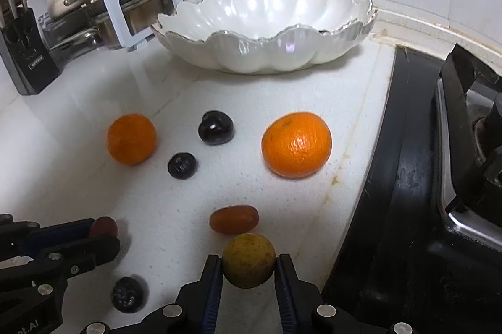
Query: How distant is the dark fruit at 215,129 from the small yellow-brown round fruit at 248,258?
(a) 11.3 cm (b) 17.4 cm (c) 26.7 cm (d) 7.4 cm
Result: a
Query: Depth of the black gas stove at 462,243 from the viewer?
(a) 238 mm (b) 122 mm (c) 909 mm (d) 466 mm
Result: b
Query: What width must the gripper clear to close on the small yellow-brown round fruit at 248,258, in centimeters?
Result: 2.4 cm
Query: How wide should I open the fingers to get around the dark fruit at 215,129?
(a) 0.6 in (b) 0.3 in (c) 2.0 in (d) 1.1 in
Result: d
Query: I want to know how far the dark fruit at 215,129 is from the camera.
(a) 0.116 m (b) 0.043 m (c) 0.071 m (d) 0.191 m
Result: d
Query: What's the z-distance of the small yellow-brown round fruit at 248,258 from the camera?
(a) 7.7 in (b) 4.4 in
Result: b
